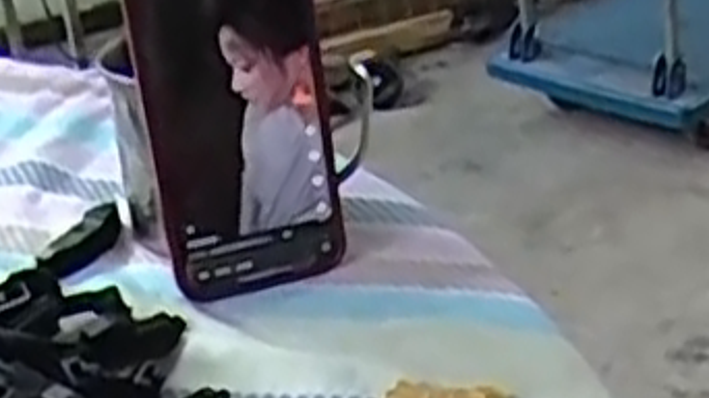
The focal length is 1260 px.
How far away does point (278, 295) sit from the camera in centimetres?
55.3

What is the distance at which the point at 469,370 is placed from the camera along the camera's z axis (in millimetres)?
482

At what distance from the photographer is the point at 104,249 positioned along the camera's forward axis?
0.610 metres

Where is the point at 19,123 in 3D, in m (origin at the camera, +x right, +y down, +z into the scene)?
(-0.192, -0.044, 0.747)

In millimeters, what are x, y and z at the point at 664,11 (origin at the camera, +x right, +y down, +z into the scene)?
(601, -365, 2415)

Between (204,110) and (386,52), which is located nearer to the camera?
(204,110)

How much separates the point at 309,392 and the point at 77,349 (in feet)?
0.285

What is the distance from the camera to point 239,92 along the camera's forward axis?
21.38 inches

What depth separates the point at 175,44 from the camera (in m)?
0.528

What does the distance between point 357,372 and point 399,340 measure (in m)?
0.025

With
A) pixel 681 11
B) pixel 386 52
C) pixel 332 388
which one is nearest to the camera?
pixel 332 388

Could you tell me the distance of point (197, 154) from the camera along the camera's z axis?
542 mm

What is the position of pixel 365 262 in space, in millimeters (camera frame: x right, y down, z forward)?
(5, 28, 571)

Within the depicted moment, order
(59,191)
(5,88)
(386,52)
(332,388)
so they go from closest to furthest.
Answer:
(332,388), (59,191), (5,88), (386,52)

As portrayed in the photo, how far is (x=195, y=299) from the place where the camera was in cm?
55.1

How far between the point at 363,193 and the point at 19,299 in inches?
7.30

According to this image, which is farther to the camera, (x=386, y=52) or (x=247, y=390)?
(x=386, y=52)

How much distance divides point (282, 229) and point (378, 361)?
0.098 metres

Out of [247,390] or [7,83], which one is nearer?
[247,390]

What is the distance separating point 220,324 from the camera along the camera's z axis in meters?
0.523

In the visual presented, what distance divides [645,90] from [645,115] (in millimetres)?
54

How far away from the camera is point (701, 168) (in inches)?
94.70

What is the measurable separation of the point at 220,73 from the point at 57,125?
0.221m
